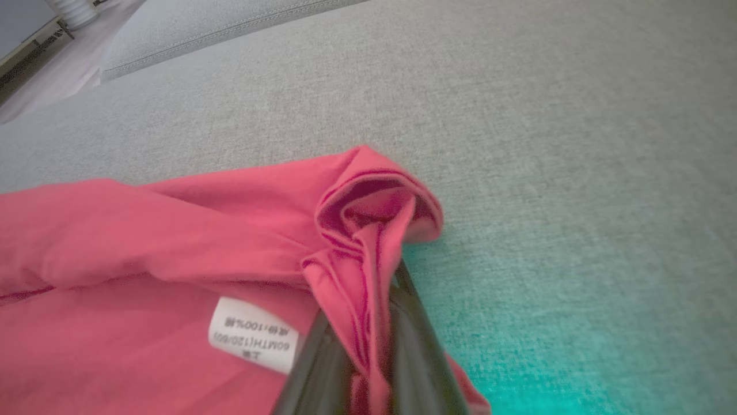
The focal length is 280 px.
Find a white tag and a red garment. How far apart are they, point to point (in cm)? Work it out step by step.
White tag: at (251, 335), depth ≈ 8.1 cm
Red garment: at (280, 237), depth ≈ 9.3 cm
Difference in the image plane ≈ 2.8 cm
Depth difference = 9.3 - 8.1 = 1.2 cm
Total distance = √(difference in the image plane² + depth difference²) = √(2.8² + 1.2²) = 3.0 cm
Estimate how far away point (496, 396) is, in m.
0.076
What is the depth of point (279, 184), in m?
0.102
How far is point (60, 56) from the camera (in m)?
1.870
